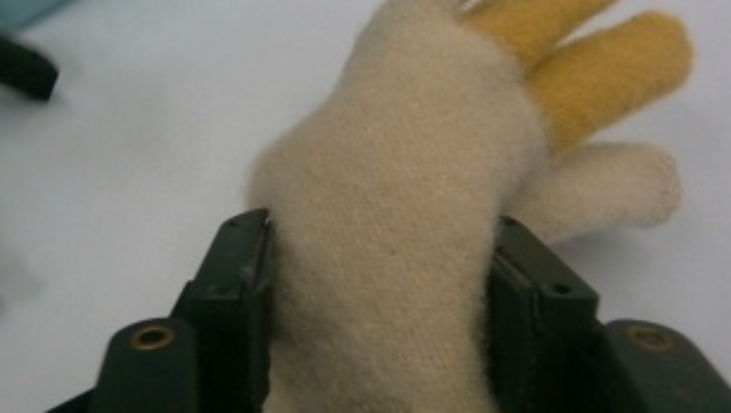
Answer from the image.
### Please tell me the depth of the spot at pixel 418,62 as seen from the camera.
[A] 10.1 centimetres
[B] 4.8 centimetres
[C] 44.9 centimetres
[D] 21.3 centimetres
A

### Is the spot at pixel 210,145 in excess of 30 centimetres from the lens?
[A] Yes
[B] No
B

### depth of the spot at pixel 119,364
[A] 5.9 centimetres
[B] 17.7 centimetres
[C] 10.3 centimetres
A

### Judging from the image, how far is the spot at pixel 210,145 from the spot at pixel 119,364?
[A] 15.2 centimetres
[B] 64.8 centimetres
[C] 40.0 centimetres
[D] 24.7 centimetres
A

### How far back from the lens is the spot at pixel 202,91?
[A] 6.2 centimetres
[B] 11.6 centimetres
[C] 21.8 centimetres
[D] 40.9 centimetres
C

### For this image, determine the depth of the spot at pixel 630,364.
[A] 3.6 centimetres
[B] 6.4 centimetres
B

